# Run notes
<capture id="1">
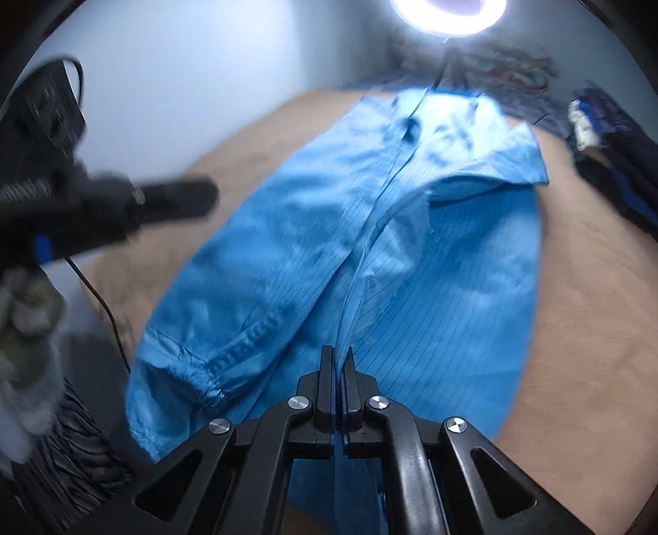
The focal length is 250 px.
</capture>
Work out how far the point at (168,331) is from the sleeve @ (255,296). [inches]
Estimated: 3.2 in.
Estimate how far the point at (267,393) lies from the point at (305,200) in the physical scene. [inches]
I'd say 6.8 in.
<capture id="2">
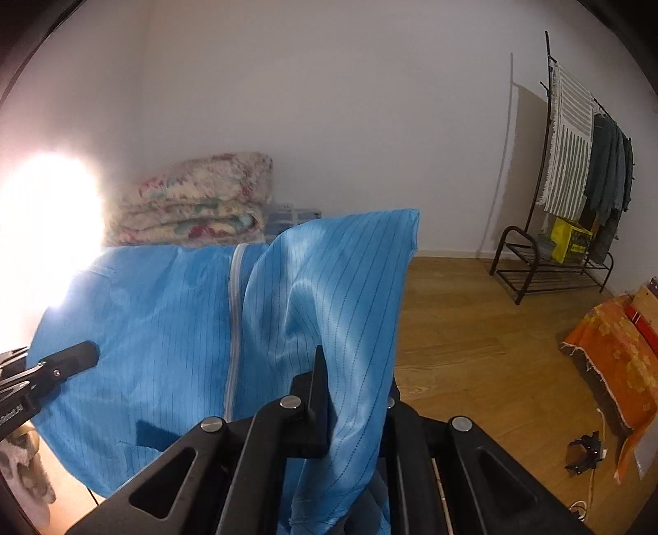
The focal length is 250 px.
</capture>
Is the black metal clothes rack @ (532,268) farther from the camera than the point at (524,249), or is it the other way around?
The point at (524,249) is further away.
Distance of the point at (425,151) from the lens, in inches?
The depth is 50.6 in.
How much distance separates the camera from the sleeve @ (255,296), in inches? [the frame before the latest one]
Somewhere near 7.4 in.
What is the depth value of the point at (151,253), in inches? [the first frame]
Its depth is about 10.8 in.
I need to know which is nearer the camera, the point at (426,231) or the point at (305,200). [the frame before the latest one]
The point at (426,231), I think.
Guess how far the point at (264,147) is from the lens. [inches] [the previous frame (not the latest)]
It's about 14.6 in away.
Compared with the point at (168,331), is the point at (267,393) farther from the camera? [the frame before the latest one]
no
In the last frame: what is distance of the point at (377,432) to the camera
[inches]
Its depth is about 2.6 in.
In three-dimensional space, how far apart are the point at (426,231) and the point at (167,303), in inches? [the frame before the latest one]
I'd say 8.8 in.
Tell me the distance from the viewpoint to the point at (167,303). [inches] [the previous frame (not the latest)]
Maybe 7.4 in.
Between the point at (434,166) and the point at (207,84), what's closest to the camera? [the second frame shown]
It's the point at (207,84).
